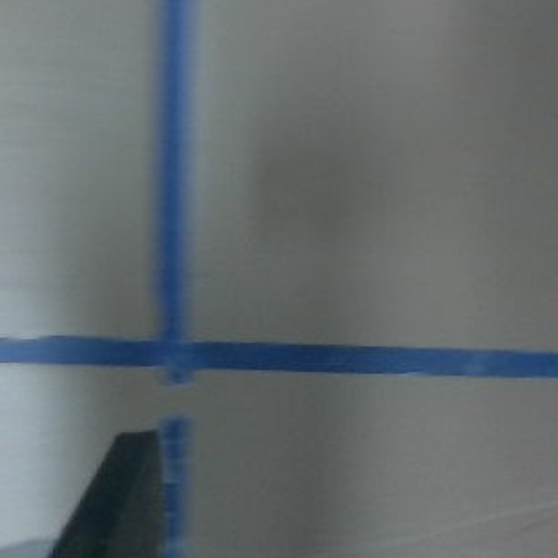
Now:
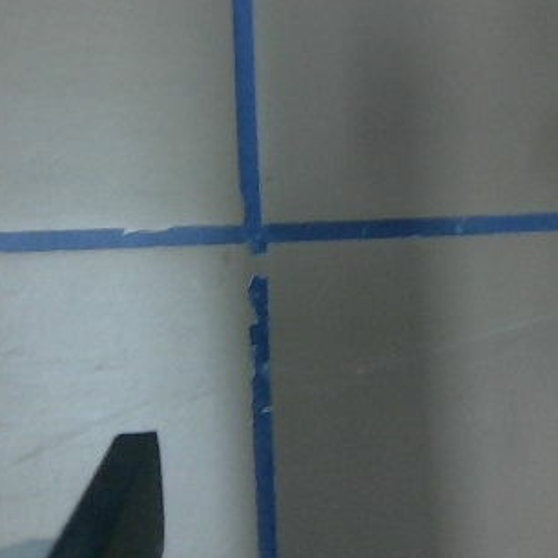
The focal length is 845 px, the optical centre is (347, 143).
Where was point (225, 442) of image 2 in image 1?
out of view
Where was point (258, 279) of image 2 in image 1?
[175, 420]
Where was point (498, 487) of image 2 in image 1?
out of view
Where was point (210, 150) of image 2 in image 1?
[114, 228]
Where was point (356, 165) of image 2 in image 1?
[334, 266]
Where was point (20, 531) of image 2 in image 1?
out of view
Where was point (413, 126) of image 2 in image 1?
[424, 217]
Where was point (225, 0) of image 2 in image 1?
[154, 1]
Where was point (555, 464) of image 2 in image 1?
out of view
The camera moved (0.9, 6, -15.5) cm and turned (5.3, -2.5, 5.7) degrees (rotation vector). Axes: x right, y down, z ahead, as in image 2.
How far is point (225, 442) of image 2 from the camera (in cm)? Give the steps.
Match in image 1: out of view, so can't triangulate
Estimated depth ≈ 45.3 cm
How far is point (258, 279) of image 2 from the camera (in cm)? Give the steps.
Match in image 1: (175, 420)
Lens distortion: small
Corrected for the turn = (175, 420) rotated by (-5.3, 2.5, -5.7) degrees = (241, 522)
Disparity in y = 522 - 279 = 243 px
Pixels from centre = 522 - 143 = 379 px
Depth = (focal length × move down - pixels from centre × move ahead) / disparity = (845 × 6 - 379 × (-15.5)) / 243 = (5070 - (-5874.5)) / 243 = 10944.5 / 243 = 45.0 cm
